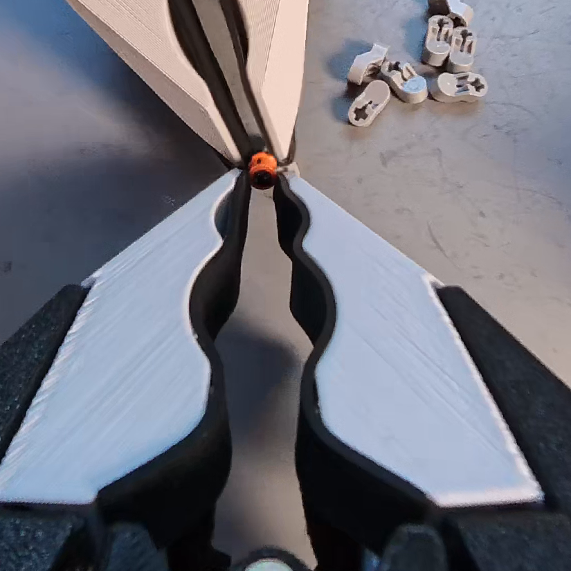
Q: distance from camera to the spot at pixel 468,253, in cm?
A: Estimated at 16.4 centimetres.
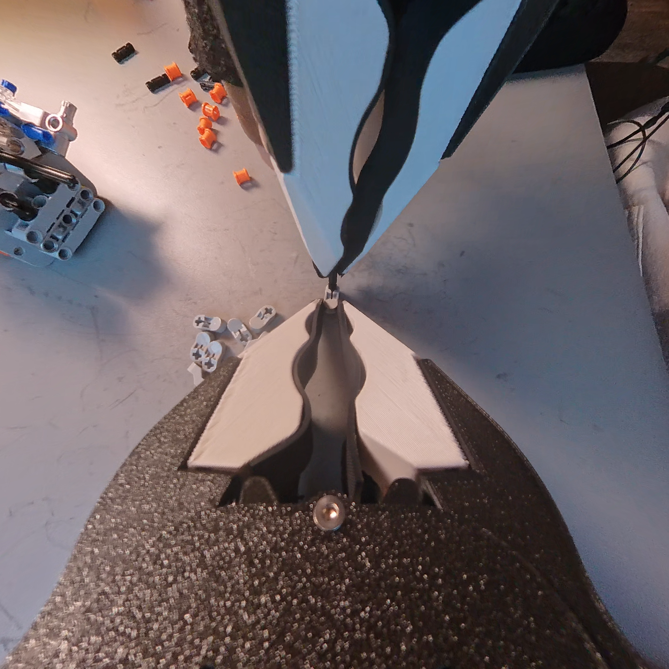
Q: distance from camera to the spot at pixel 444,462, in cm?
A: Estimated at 6.5 centimetres.
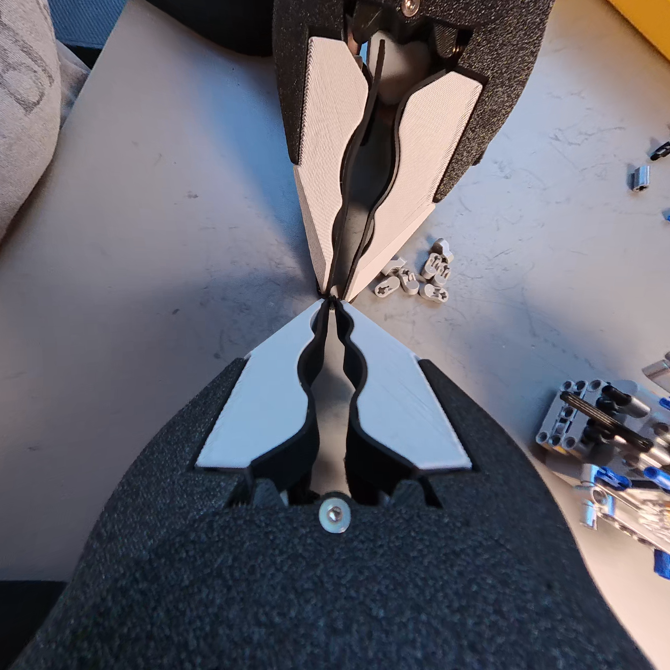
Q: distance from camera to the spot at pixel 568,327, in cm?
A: Estimated at 17.0 centimetres.
